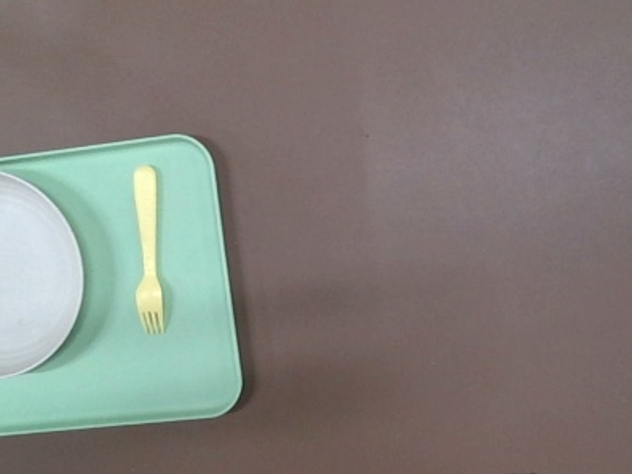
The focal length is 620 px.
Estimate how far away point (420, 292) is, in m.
0.57
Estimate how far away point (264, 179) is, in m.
0.57
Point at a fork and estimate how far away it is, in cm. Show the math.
Pixel: (146, 179)
Edge pixels: (148, 166), (150, 334)
Span in the image = sqrt((150 - 148)**2 + (334 - 166)**2) = 168 px
Physical span ~ 15.8 cm
Distance = focal length * physical span / span in the image = 620 * 15.8 / 168 = 58.3 cm
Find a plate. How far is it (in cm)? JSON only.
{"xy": [21, 273], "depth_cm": 59.1}
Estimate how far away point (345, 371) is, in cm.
57.9
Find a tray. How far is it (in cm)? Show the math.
Pixel: (114, 377)
Edge pixels: (22, 156), (58, 430)
Span in the image = sqrt((58 - 22)**2 + (430 - 156)**2) = 276 px
Physical span ~ 26.8 cm
Distance = focal length * physical span / span in the image = 620 * 26.8 / 276 = 60.2 cm
